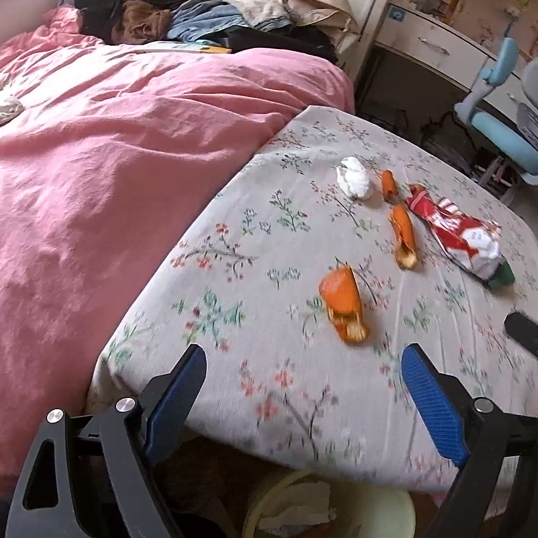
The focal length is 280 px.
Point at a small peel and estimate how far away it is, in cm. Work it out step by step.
Position in the image: (338, 290)
Edges: (332, 271), (355, 342)
Apparent size = √((355 - 332)² + (342 - 271)²) = 75 px
Actual size ≈ 5.0 cm
Distance from the camera = focal length · actual size / apparent size = 280 · 5.0 / 75 = 18.7 cm
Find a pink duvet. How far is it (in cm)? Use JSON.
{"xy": [67, 206], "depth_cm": 14.3}
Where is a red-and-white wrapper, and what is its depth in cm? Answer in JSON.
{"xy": [470, 241], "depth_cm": 24.5}
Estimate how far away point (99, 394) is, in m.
0.130
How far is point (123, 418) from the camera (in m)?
0.060
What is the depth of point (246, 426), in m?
0.127
